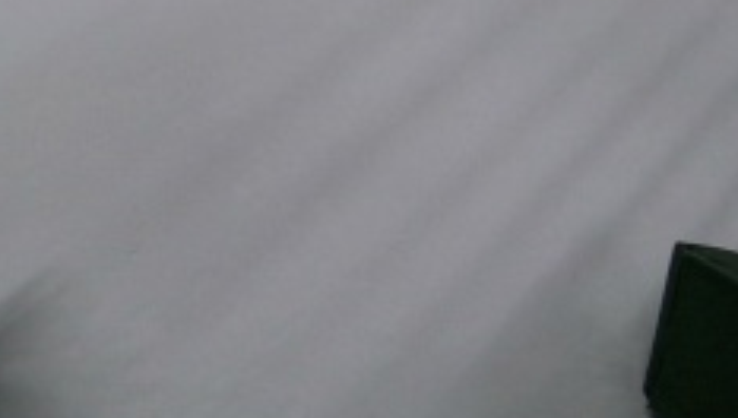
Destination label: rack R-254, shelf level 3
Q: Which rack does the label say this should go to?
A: Rack R-254
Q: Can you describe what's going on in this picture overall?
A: Most of the view is a plain, pale grey surface crossed by soft diagonal bands of shadow. A very dark, angular block-like object pokes in at the lower right, and there is a blurry dark patch at the lower left edge. Nothing else is clearly visible on the surface.
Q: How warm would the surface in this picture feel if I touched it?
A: I can't tell its temperature from a photo.
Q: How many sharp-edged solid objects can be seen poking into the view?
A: Just one.
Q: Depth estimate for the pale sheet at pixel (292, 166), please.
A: 112 millimetres
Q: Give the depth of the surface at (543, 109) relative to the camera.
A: 125 millimetres
